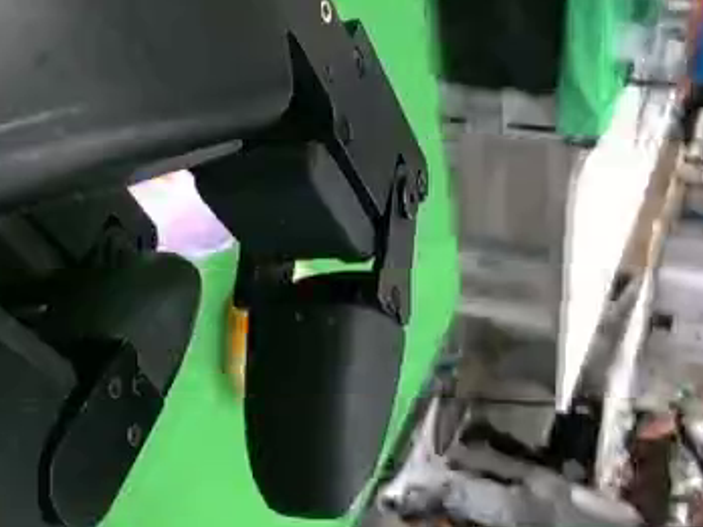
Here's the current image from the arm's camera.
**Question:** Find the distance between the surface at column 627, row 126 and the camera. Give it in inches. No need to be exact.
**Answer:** Somewhere near 61 inches.

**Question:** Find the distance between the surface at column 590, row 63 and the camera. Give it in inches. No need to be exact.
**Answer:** Somewhere near 44 inches.

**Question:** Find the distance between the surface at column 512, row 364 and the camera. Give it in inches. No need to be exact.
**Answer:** Somewhere near 132 inches.

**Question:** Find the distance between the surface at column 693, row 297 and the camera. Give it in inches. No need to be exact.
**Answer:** Somewhere near 160 inches.

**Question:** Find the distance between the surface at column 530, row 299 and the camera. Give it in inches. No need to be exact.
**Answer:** Somewhere near 90 inches.

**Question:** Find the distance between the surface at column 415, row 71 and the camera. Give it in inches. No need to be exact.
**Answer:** Somewhere near 28 inches.

